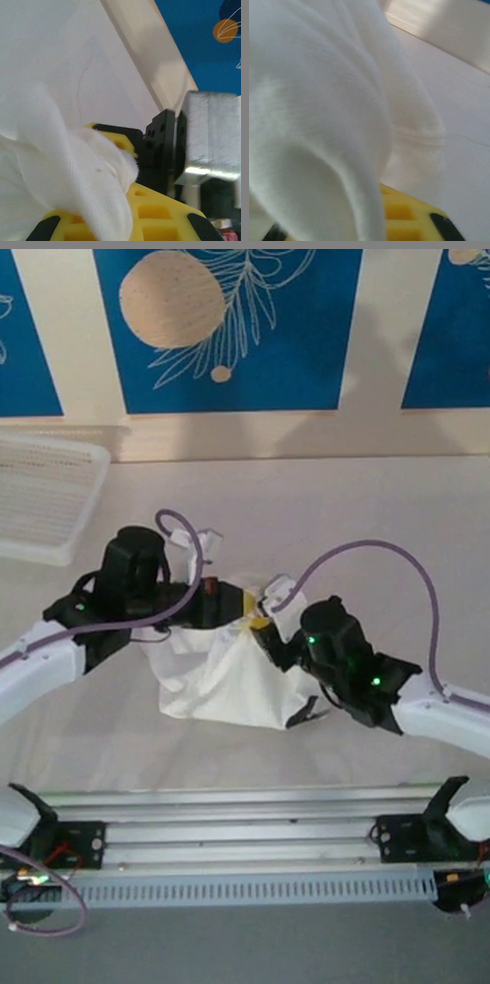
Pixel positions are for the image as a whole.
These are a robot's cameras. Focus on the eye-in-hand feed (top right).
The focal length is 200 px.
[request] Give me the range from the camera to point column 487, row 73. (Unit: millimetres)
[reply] 478 mm
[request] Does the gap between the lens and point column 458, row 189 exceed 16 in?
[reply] no
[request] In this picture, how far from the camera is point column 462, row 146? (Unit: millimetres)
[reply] 328 mm
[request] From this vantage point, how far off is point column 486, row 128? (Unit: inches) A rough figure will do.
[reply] 14 in
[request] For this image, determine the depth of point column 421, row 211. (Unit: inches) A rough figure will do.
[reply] 3 in
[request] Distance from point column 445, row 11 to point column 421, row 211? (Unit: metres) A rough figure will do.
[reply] 0.51 m
